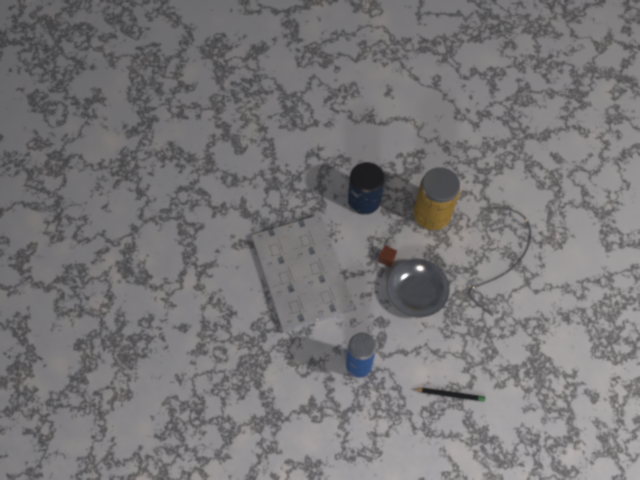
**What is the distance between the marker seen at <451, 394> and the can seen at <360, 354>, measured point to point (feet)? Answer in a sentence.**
From the marker seen at <451, 394> to the can seen at <360, 354> it is 0.7 ft.

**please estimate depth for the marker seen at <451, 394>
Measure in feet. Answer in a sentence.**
From the viewpoint of this photo, the marker seen at <451, 394> is 5.1 ft away.

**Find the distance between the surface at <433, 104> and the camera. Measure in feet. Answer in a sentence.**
The surface at <433, 104> appears at a camera distance of 6.2 ft.

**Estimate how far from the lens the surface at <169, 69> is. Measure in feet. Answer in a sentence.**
The surface at <169, 69> lies at roughly 6.3 ft from the camera.

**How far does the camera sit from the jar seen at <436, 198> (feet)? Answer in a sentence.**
The depth of the jar seen at <436, 198> is 5.3 ft.

